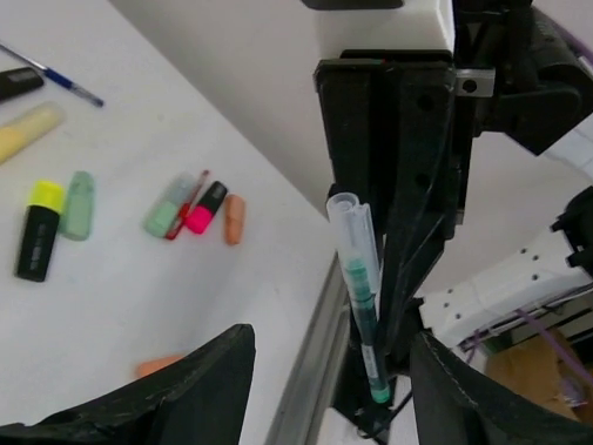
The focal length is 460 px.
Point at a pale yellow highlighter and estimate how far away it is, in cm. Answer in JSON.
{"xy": [1, 143], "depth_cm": 43.1}
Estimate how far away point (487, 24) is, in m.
0.255
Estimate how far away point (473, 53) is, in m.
0.270
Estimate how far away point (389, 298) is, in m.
0.213
